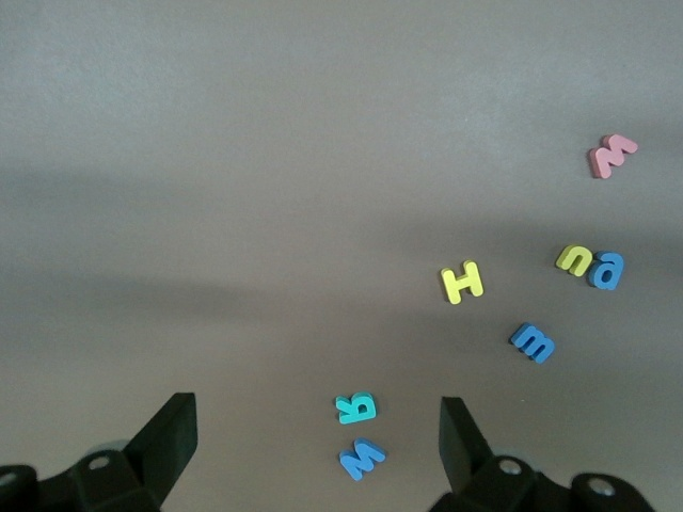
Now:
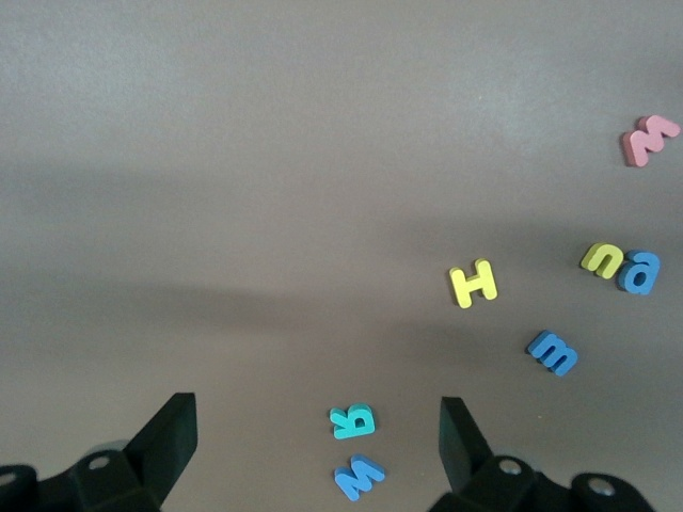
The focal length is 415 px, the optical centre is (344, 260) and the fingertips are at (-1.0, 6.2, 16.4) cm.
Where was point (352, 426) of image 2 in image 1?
[356, 412]
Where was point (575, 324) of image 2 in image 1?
[552, 317]
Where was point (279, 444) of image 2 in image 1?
[288, 430]
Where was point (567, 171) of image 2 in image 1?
[542, 182]
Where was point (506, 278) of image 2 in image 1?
[490, 277]
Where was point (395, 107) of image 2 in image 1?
[391, 127]
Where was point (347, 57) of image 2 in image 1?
[348, 82]
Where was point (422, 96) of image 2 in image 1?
[415, 118]
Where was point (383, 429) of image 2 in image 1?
[384, 414]
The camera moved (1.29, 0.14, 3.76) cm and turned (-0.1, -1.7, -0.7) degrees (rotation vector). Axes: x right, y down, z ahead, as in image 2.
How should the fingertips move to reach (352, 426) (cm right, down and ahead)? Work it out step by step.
Match in image 1: (356, 412)
Lens distortion: small, but the point shifts too little to triangulate reliably
Estimated depth ≈ 33.8 cm
Right of the camera = (x − centre x) × depth / focal length = (352 − 344) × 33.8 / 415 = 0.7 cm
Down from the camera = (y − centre y) × depth / focal length = (426 − 260) × 33.8 / 415 = 13.5 cm
Offset = (right, down, depth) − fingertips = (0.7, 13.5, 33.8) − (-1.0, 6.2, 16.4) = (1.7, 7.3, 17.4) cm
Would closing now pinch that exact spot? no
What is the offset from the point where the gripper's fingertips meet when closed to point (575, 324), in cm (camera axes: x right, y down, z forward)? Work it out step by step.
Match in image 1: (552, 317)
Lens distortion: small
Corrected for the turn = (552, 317) rotated by (0.1, 1.7, 0.7) degrees = (567, 320)
Shift in x = 567 − 575 = -8 px, too small to triangulate
Estimated depth ≈ 33.0 cm
Right of the camera ≈ 18.5 cm
Down from the camera ≈ 5.2 cm
Offset = (right, down, depth) − fingertips = (18.5, 5.2, 33.0) − (-1.0, 6.2, 16.4) = (19.5, -1.0, 16.6) cm
Would closing now pinch that exact spot? no
